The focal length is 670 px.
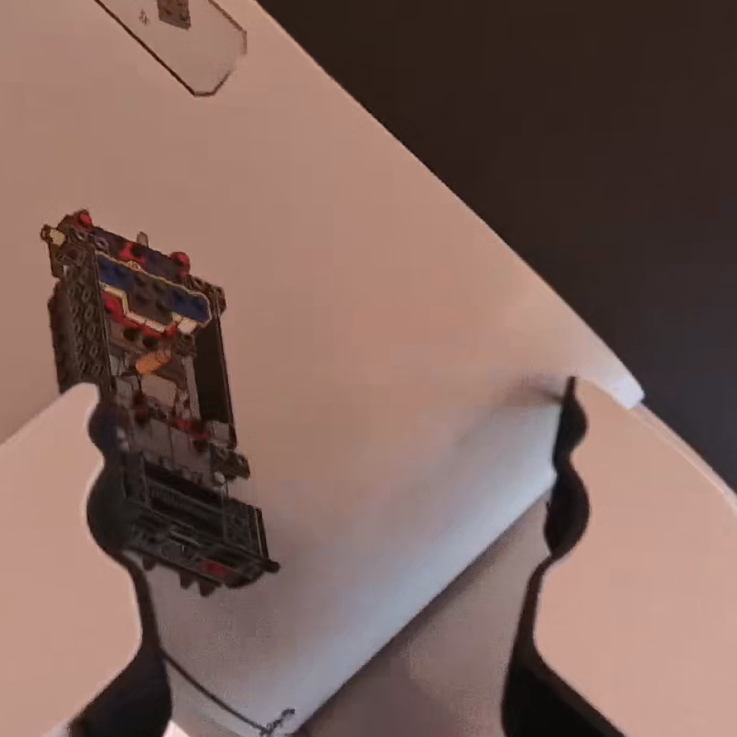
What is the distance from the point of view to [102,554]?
8.0cm

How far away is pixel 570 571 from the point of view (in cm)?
8.1

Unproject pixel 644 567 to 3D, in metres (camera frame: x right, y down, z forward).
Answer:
(0.034, 0.025, 0.082)

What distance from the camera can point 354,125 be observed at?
0.490 feet

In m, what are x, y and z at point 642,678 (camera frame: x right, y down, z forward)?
(0.028, 0.033, 0.068)

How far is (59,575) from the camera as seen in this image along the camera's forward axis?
78 mm

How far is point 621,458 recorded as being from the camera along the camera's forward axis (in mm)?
102

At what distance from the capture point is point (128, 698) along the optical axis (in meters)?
0.07

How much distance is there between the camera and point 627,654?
71 millimetres

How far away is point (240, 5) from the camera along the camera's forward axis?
0.484ft

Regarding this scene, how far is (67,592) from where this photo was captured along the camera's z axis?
0.07 m
